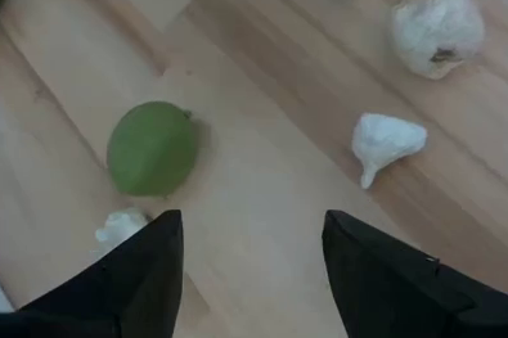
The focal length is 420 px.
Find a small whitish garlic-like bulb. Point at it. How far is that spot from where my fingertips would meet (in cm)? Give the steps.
Where the fingertips would meet: at (259, 227), depth ≈ 10.9 cm
Small whitish garlic-like bulb: at (120, 228), depth ≈ 25.2 cm
Forward = object depth - fingertip depth = 25.2 - 10.9 = 14.3 cm
Right of the fingertips ≈ -7.0 cm
Down from the fingertips ≈ 2.5 cm
Straight-line distance = √(forward² + right² + down²) = √(14.3² + (-7.0)² + 2.5²) = 16.1 cm
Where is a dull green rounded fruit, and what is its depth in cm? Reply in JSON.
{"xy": [153, 148], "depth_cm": 23.7}
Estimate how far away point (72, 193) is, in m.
0.298
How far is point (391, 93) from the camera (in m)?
0.230
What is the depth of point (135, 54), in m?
0.302
